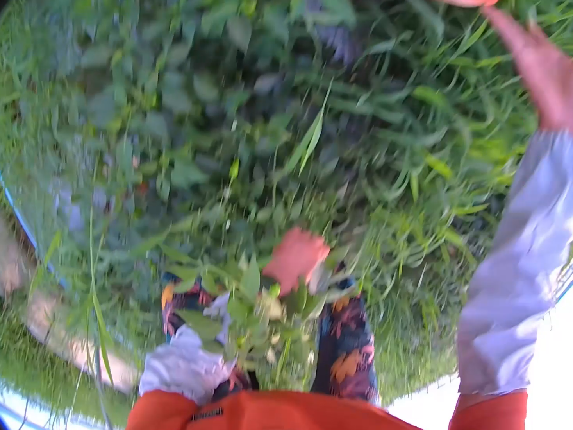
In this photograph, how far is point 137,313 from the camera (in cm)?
60.9

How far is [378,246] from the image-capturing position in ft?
1.977

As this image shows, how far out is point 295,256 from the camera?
0.392 metres

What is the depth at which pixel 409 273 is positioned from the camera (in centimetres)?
97.3

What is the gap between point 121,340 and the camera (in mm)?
837

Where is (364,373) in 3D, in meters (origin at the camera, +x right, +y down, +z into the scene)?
(0.173, 0.370, 0.447)

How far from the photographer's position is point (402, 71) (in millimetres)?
474

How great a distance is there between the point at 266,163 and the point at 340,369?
0.491m

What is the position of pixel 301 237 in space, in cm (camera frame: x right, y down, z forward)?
(2.6, 4.0, 41.8)

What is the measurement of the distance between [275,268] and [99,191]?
0.378 m

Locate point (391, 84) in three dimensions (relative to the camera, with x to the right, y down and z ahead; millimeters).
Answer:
(212, -271, 410)

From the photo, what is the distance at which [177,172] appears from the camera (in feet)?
1.111

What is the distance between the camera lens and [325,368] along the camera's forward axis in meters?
0.479

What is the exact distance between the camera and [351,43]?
491mm
